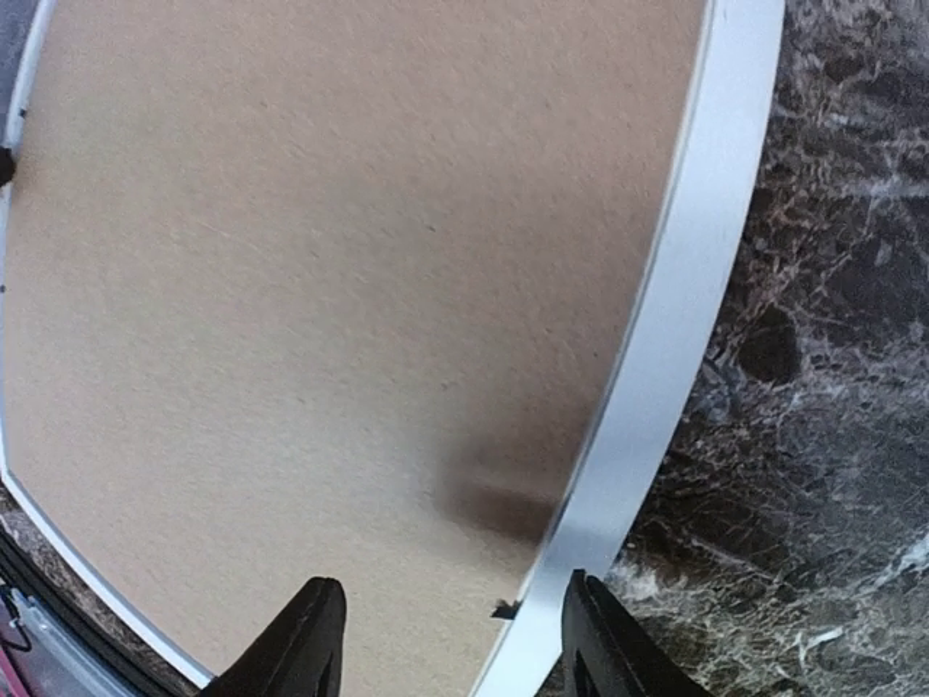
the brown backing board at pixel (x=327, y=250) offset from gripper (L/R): left by 3.3 cm
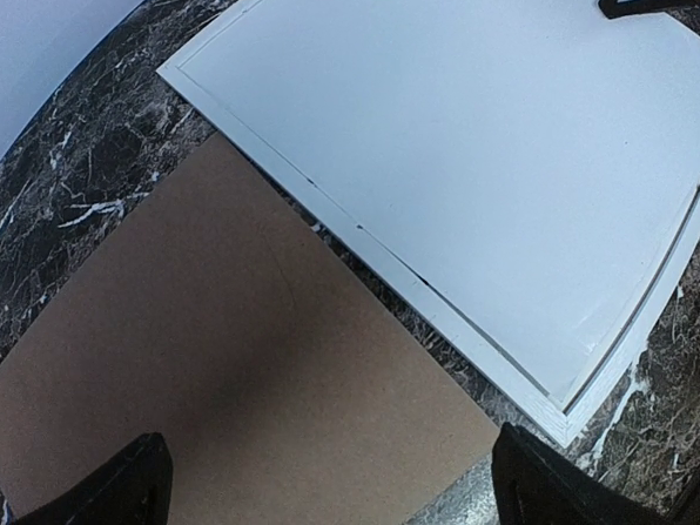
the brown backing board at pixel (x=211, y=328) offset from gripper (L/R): left by 7.9 cm
